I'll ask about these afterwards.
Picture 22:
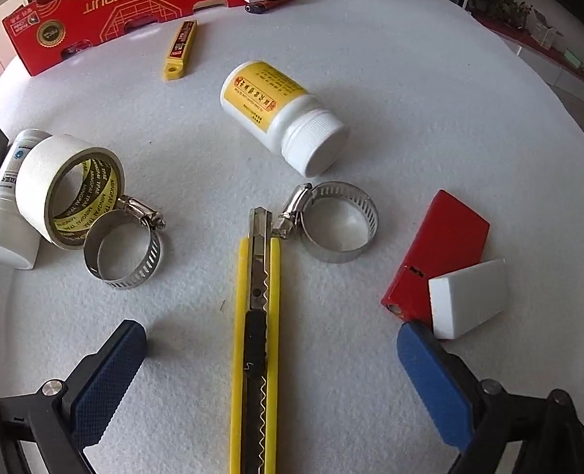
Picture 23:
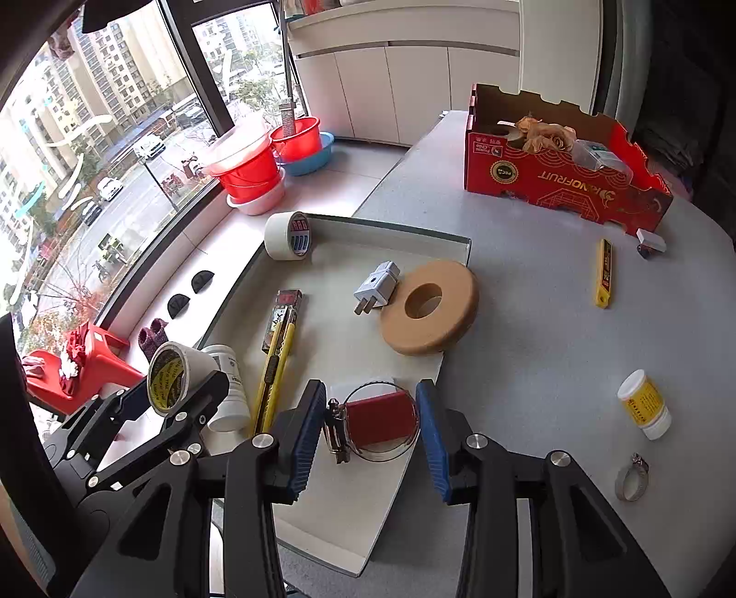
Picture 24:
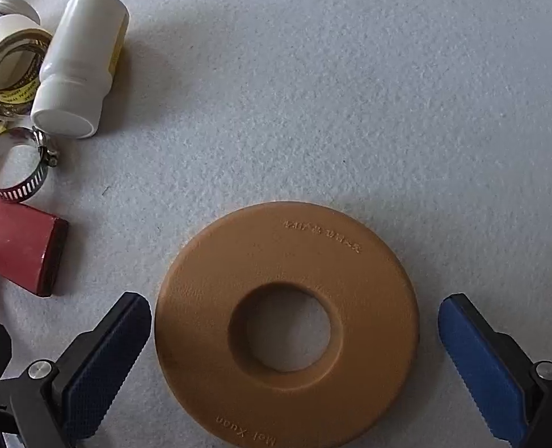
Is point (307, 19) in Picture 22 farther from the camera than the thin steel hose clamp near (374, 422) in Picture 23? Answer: yes
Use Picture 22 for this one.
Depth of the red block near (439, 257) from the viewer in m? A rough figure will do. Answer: approx. 0.12 m
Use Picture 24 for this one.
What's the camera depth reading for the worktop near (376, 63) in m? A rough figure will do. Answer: approx. 0.14 m
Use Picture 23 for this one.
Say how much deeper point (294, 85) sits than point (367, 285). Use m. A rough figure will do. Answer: approx. 0.84 m
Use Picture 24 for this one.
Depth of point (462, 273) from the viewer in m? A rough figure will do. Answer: approx. 0.12 m
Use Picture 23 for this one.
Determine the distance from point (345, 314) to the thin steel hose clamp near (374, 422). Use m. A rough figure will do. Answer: approx. 0.10 m
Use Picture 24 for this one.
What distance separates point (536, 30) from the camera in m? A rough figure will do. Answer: approx. 0.14 m
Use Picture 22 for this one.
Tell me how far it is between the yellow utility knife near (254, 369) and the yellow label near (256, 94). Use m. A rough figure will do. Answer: approx. 0.12 m
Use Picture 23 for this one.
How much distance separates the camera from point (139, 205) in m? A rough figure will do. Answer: approx. 0.99 m
